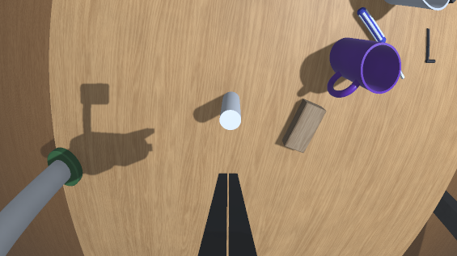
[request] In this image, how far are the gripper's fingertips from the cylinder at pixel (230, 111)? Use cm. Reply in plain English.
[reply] The cylinder at pixel (230, 111) is located 14.7 cm from the end effector's fingertips.
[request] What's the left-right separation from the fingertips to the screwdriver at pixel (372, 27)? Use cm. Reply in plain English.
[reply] Lining my fingers up with the screwdriver at pixel (372, 27) takes a sideways move of 23.1 cm to the right.
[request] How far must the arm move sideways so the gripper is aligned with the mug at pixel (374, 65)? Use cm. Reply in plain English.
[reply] For the fingers to line up with the mug at pixel (374, 65), the hand should shift 22.5 cm to the right.
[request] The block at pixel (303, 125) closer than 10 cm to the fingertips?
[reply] no
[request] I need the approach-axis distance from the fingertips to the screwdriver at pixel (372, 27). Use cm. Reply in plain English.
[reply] For the fingertips to be even with the screwdriver at pixel (372, 27), the arm must advance 20.6 cm.
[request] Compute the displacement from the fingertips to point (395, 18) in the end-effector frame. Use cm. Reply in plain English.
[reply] The end effector reaches point (395, 18) with its fingertips after moving 29.4 cm to the right, 14.7 cm up and 22.2 cm forward.
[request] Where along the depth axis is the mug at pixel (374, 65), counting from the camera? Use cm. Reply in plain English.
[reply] The mug at pixel (374, 65) sits 32.3 cm from the camera.
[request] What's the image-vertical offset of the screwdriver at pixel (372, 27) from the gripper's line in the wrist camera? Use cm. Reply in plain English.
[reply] The end-effector-frame vertical offset from the gripper line to the screwdriver at pixel (372, 27) comes out to 12.3 cm up.
